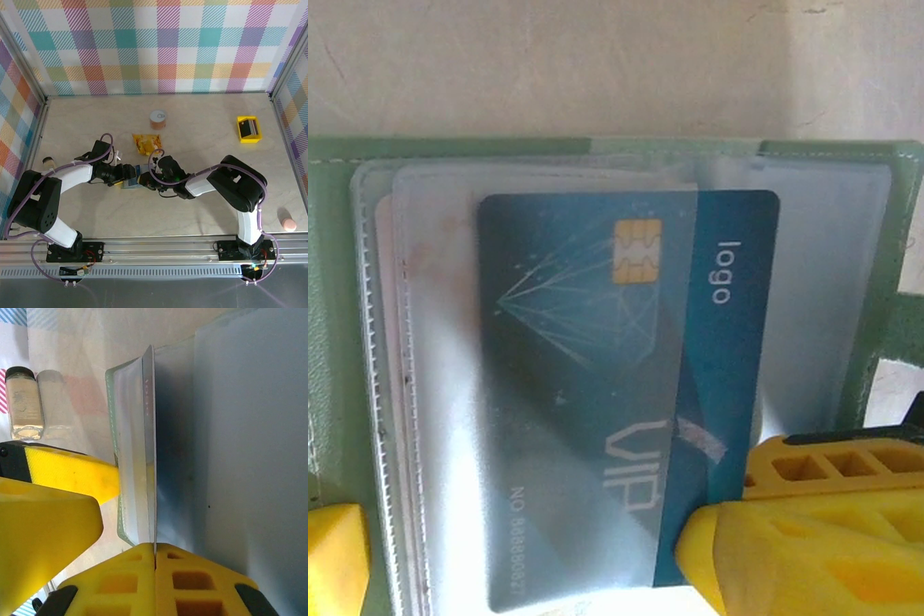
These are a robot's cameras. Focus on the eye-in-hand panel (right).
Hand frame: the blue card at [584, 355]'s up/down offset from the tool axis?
2.8 cm up.
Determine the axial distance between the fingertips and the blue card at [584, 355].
1.2 cm forward.
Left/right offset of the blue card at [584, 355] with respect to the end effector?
From here, 0.7 cm to the right.
